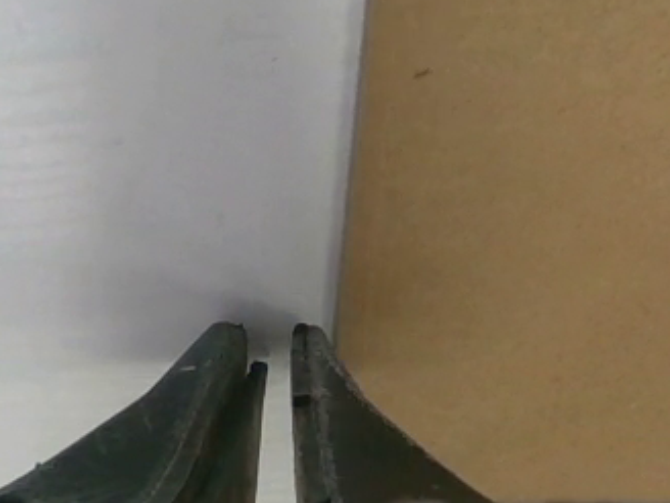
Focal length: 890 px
Please report the distance between the lens and the spot at pixel column 90, row 260. Answer in cm. Number only.

13.8

Please report the distance between the lens and the spot at pixel column 21, row 199. Answer in cm. Number only.

13.2

Please report the distance between the lens and the spot at pixel column 221, row 103. Answer in cm. Number only.

12.6

Please report the distance between the lens and the spot at pixel column 246, row 215. Answer in cm. Number only.

13.6

Please report the distance between the lens and the spot at pixel column 391, row 477. Answer in cm. Number only.

8.3

Please report the distance between the lens and the spot at pixel column 321, row 19. Answer in cm. Number only.

12.1

What's the range from the camera to the spot at pixel column 581, row 97, in cm? Number only.

13.0

How long would a straight line from the spot at pixel column 21, row 199 to the spot at pixel column 391, row 477 be, in cm? Number only.

7.7

